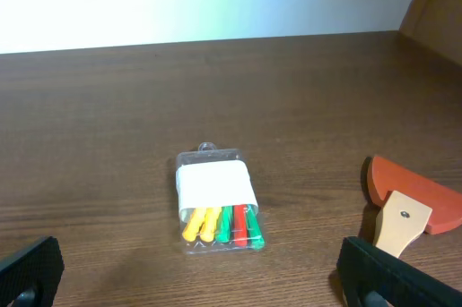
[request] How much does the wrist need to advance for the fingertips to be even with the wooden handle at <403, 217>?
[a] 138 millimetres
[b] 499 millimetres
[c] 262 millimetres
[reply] a
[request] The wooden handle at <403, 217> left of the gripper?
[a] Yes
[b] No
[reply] b
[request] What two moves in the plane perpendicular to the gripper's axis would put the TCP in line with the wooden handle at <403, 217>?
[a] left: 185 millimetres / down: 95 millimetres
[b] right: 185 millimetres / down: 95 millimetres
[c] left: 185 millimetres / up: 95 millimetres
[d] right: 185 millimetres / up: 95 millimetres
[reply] b
